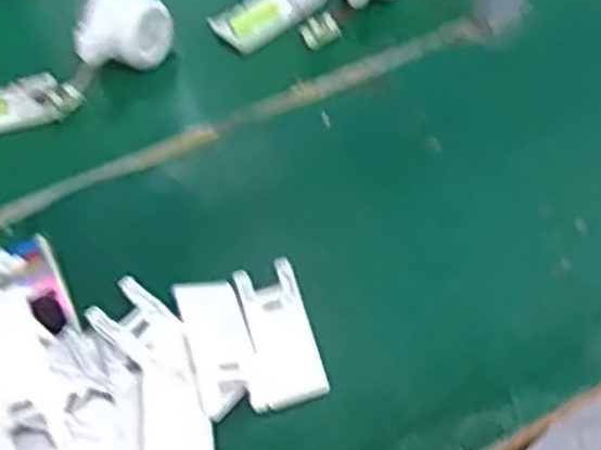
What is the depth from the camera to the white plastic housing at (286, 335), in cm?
56.6
